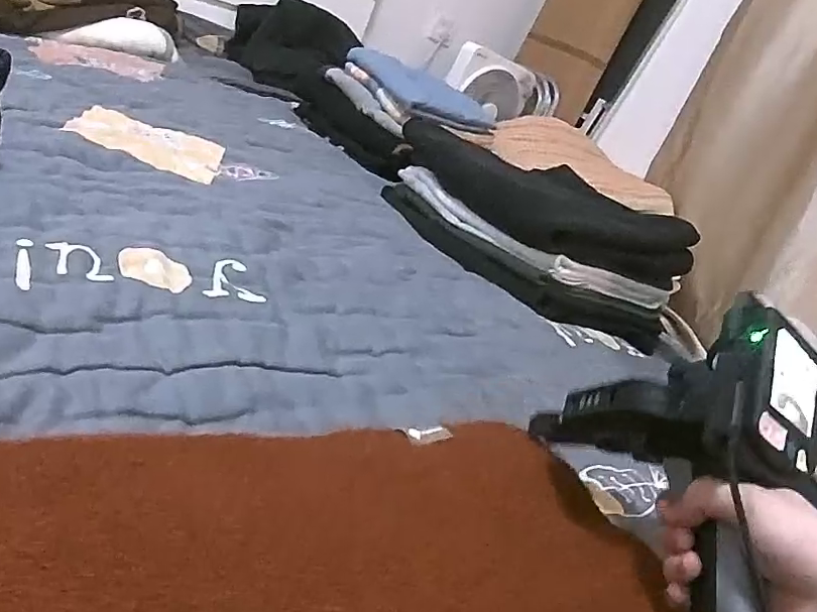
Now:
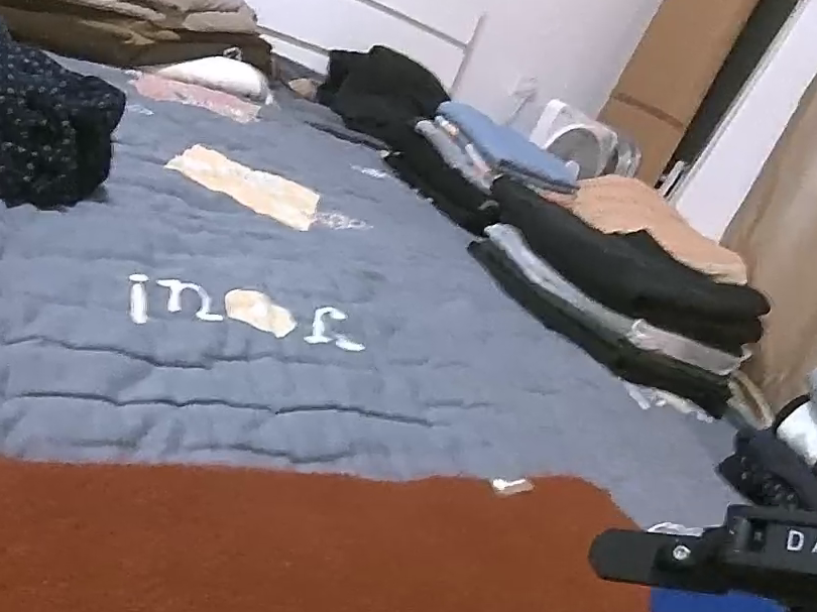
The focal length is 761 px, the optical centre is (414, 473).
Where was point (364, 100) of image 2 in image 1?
[273, 52]
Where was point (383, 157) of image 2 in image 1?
[293, 108]
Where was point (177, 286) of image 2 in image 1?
[65, 249]
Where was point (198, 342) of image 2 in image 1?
[86, 305]
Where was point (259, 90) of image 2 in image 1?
[164, 49]
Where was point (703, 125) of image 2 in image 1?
[624, 62]
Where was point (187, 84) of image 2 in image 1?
[88, 47]
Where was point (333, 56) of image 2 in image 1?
[240, 11]
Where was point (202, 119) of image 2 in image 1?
[102, 81]
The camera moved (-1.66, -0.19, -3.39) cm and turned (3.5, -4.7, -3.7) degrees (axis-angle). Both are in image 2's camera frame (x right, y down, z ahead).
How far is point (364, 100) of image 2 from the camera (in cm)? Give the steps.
Match in image 1: (273, 52)
Lens distortion: too large to triangulate
Depth ≈ 153.0 cm
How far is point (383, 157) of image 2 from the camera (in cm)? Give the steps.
Match in image 1: (293, 108)
Lens distortion: too large to triangulate
Depth ≈ 140.5 cm
